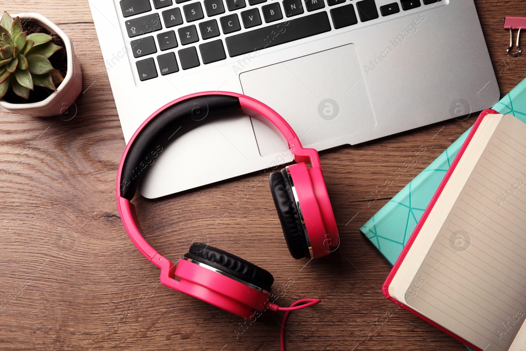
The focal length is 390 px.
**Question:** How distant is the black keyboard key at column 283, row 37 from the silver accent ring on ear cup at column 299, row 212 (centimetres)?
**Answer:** 16.1 centimetres.

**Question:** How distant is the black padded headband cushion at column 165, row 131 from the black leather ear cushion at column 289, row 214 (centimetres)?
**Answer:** 12.5 centimetres.

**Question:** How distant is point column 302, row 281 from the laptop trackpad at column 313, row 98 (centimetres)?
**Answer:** 16.6 centimetres.

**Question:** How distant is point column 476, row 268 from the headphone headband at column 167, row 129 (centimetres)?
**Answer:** 27.1 centimetres.

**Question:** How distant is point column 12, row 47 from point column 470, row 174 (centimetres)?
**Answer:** 36.4 centimetres.

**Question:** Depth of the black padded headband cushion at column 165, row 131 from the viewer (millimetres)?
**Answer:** 331 millimetres.

